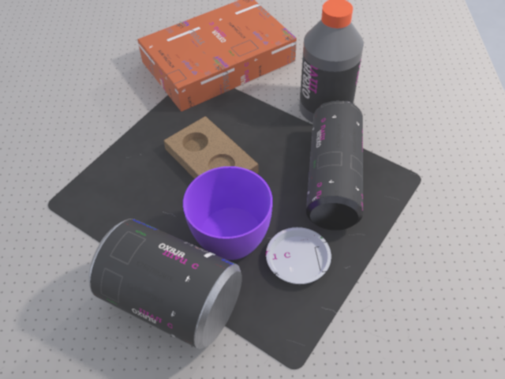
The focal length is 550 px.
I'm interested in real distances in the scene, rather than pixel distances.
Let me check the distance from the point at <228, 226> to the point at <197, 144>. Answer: 5 in
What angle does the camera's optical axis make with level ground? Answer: 53 degrees
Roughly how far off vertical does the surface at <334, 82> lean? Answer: 0 degrees
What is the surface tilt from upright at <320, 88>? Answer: 0 degrees
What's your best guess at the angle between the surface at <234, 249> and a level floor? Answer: 82 degrees
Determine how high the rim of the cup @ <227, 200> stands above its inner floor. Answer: 2 in
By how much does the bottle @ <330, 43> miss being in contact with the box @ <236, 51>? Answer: 2 in
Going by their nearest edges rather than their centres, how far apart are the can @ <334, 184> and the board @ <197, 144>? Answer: 2 in
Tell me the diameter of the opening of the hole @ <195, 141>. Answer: 1 in
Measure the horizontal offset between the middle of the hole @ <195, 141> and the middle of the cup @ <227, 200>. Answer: 5 in
